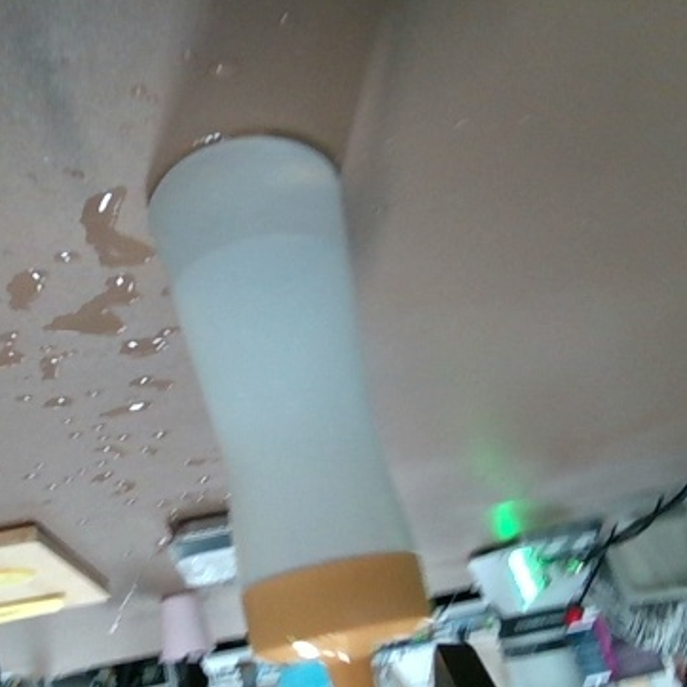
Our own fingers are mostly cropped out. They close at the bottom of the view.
To grasp the sauce at pixel x=285, y=403, the jaws have to slide right.
In the gripper's forward direction, the gap from the tips to the sauce at pixel x=285, y=403 measures 4.6 cm.
In the camera picture, the vertical way to aim at the sauce at pixel x=285, y=403 is up.
